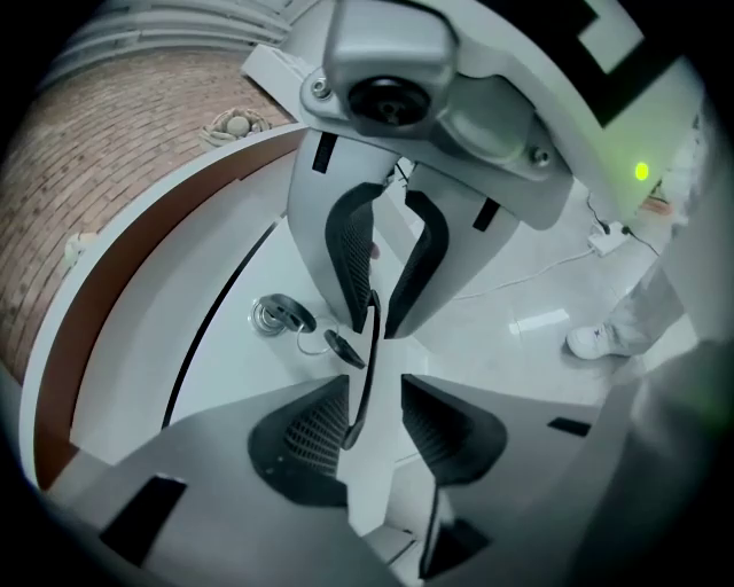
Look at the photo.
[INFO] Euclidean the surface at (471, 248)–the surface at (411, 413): 90 mm
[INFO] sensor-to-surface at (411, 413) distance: 69 mm
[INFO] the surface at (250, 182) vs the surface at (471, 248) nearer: the surface at (471, 248)
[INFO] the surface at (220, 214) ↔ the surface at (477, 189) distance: 242 mm
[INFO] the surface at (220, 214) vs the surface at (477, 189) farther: the surface at (220, 214)
